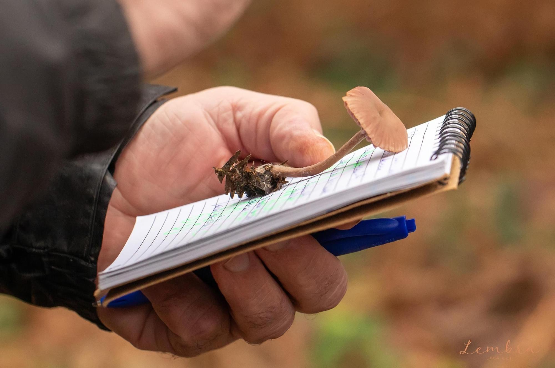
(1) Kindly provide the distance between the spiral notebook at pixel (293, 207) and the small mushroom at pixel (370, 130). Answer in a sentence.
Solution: That's roughly 4.7 cm.
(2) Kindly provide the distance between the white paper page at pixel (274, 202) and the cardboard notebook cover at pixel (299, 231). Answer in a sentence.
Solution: That's roughly 2.5 cm.
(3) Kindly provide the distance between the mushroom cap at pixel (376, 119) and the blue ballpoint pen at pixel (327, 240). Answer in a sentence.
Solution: That's roughly 6.3 cm.
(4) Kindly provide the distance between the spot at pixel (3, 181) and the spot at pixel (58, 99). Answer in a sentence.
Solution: That's roughly 2.9 cm.
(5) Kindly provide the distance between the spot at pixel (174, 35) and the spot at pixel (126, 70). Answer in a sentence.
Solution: That's roughly 1.9 cm.
